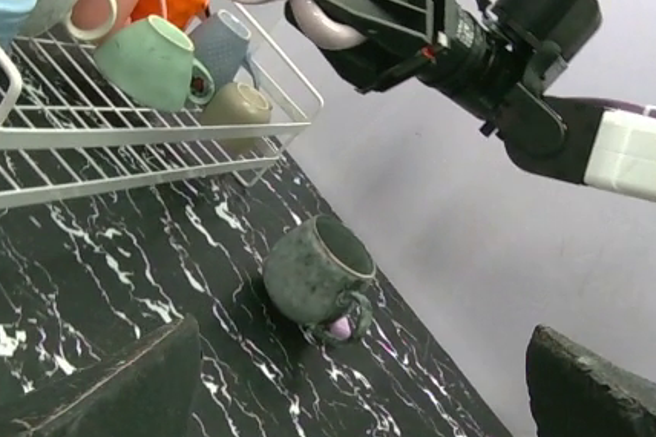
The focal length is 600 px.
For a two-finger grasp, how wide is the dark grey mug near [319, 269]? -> 11.5 centimeters
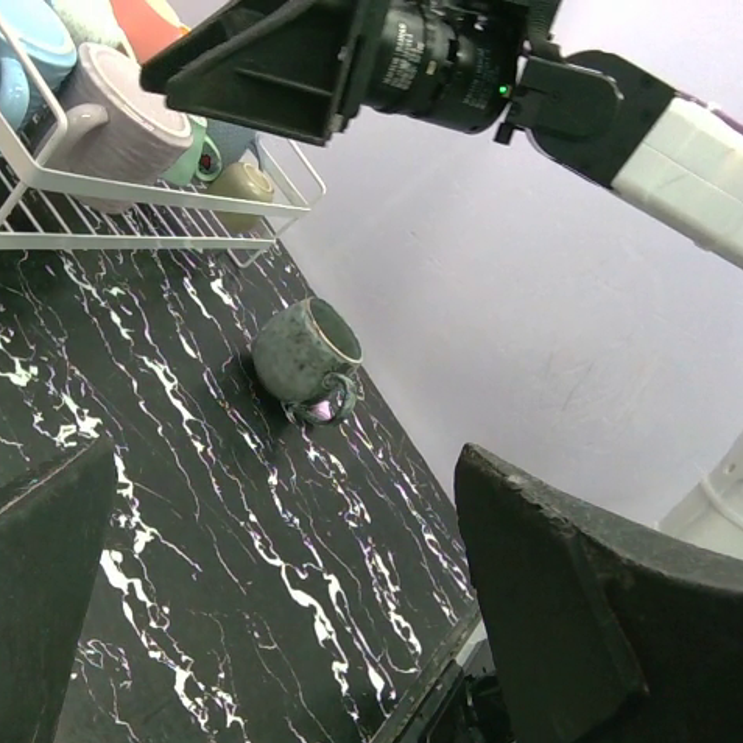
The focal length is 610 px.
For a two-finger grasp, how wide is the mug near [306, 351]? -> 11.4 centimeters
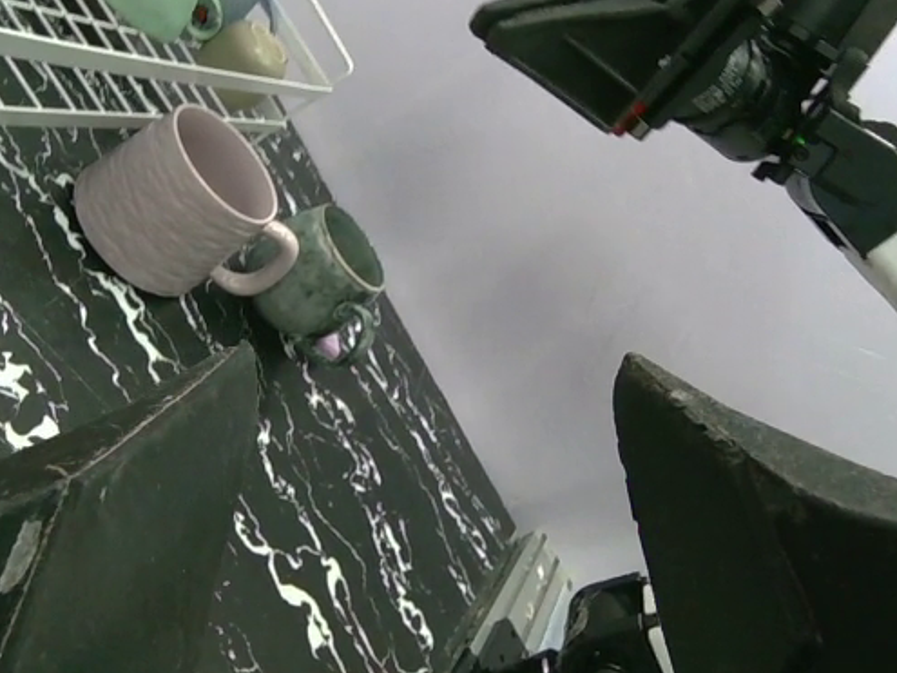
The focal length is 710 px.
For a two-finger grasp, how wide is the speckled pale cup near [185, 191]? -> 12.0 centimeters
